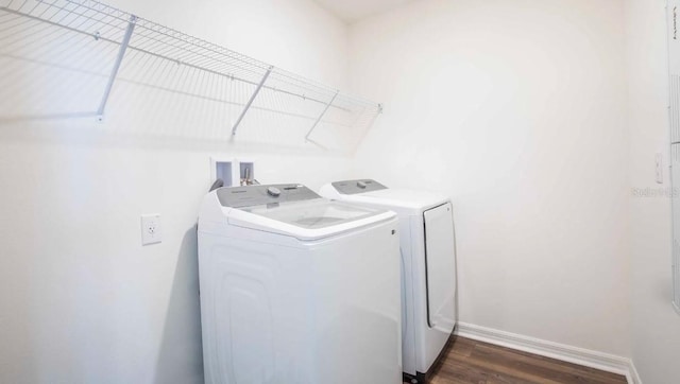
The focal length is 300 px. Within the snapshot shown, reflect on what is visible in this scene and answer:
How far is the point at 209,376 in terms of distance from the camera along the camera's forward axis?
144 cm

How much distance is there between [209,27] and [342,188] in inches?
48.1

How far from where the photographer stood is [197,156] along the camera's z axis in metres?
1.58

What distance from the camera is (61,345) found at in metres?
1.12

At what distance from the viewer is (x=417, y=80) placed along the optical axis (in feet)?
8.29

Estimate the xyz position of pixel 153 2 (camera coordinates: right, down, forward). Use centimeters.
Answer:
(-85, -86, 139)

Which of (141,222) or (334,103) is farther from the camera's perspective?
(334,103)

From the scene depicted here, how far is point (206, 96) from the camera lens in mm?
1618

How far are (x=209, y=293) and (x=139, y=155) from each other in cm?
69

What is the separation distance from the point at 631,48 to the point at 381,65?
164 centimetres

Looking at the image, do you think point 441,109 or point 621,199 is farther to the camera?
point 441,109

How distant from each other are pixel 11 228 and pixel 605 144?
2888 millimetres

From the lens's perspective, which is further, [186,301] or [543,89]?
[543,89]

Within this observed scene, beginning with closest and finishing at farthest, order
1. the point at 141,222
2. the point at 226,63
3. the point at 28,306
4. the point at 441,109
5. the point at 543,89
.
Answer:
1. the point at 28,306
2. the point at 141,222
3. the point at 226,63
4. the point at 543,89
5. the point at 441,109

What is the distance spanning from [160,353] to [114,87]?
3.92ft

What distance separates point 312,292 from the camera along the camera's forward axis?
1025mm

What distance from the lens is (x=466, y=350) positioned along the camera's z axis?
7.14 ft

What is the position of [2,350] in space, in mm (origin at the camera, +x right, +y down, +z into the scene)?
(-1096, 516, 990)

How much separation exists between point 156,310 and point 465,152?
2198mm

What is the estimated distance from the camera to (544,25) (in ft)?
6.62

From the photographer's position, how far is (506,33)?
7.06 feet

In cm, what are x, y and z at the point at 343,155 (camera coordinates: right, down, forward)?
(3, -34, 279)

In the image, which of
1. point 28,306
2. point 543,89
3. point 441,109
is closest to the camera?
point 28,306
